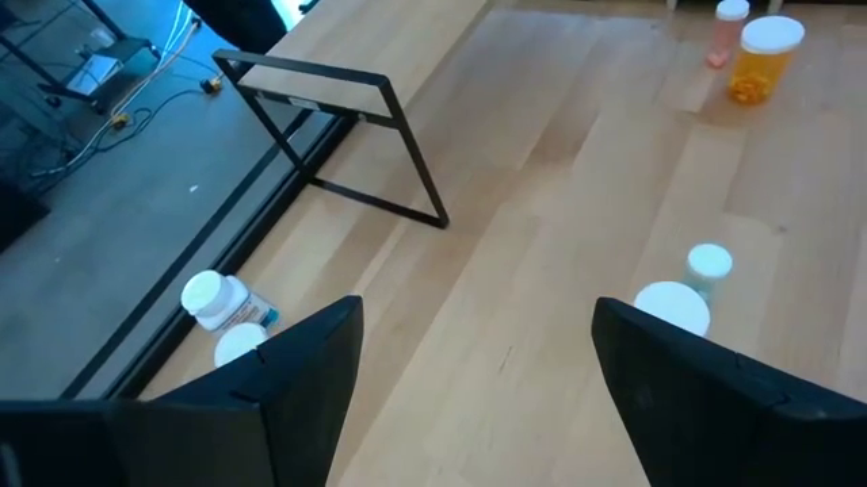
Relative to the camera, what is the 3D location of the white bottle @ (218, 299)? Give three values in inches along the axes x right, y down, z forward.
(-7.5, 1.8, 15.0)
